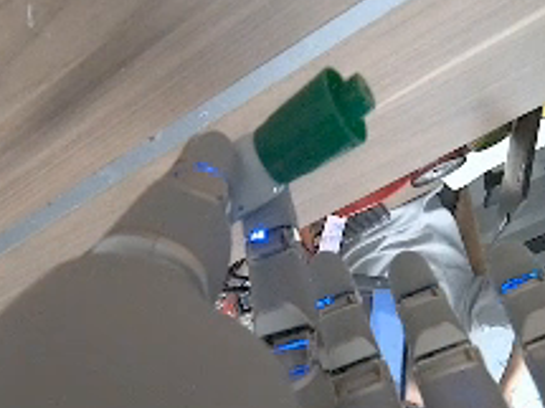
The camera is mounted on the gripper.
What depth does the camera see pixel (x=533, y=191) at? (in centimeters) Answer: ~215.2 centimeters
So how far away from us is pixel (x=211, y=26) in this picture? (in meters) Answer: ~0.221 meters
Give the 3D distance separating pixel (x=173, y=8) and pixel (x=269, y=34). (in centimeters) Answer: ~4.9 centimeters
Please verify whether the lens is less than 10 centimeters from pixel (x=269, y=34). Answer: No
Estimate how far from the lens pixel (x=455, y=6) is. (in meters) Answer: ~0.282 meters
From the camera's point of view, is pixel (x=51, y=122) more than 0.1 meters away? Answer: Yes
